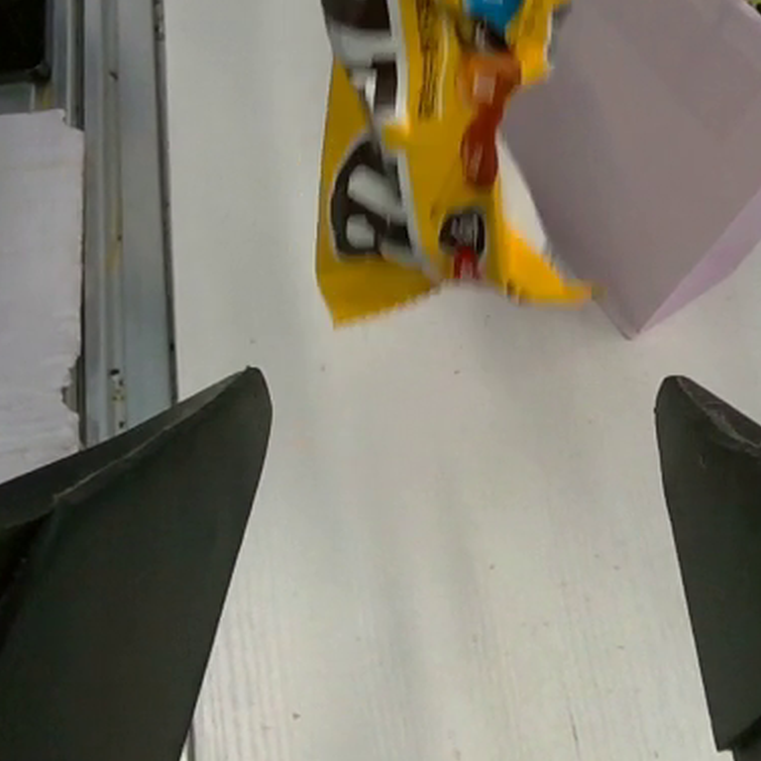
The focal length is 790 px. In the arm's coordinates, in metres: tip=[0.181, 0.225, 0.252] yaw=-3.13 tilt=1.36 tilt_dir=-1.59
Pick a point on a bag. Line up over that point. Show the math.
Bag: at (685, 122)
Where the gripper would land: (399, 577)
Offset right in the image: about 0.091 m
Offset up in the image: about 0.147 m
Image right, in the arm's axes = (cos(yaw), sin(yaw)) = (cos(-3.13), sin(-3.13)) = (-1.000, -0.012)
Image up, in the arm's axes = (-sin(yaw), cos(yaw)) = (0.012, -1.000)
Move = offset right * image right + offset up * image up = 0.091 * (-1.000, -0.012) + 0.147 * (0.012, -1.000) = (-0.089, -0.148) m
Goal = tip + move = (0.181, 0.225) + (-0.089, -0.148) = (0.092, 0.077) m
Distance to move = sqrt((-0.089)^2 + (-0.148)^2) = 0.173 m
Lined up already (within 0.02 m)? 0.173 >= 0.02, so no
